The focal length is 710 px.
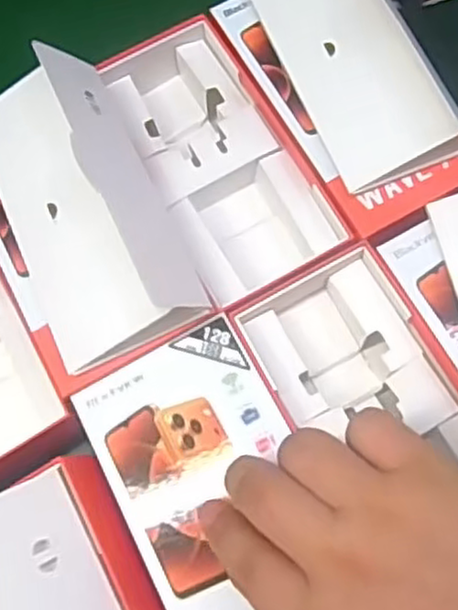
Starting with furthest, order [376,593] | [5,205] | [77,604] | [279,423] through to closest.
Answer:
[5,205] → [279,423] → [77,604] → [376,593]

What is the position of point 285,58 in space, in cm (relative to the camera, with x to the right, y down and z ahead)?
(3.3, -14.7, 40.9)

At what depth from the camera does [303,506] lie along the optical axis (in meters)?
0.286

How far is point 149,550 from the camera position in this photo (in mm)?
350

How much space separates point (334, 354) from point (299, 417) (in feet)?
0.175

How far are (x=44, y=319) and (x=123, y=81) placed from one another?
0.161 meters

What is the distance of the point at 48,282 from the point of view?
385 mm

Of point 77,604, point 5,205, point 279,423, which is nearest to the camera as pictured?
point 77,604

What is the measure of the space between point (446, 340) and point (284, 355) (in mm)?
86

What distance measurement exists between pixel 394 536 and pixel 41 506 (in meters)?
0.164

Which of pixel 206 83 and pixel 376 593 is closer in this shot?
pixel 376 593

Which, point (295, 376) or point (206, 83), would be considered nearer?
point (295, 376)

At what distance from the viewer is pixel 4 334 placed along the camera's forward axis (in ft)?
1.326

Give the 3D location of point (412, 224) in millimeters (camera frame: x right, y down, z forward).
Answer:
(100, -44, 381)

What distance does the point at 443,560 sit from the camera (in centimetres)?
25.9

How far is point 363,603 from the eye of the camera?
0.263m

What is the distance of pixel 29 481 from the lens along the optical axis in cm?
34.3

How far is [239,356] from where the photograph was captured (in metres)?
0.371

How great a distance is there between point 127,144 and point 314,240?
4.74 inches

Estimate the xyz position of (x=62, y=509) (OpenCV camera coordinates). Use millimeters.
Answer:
(-77, 94, 343)

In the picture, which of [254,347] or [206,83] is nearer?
[254,347]

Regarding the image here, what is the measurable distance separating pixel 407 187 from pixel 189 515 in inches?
8.11

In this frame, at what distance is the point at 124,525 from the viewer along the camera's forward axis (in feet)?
1.155
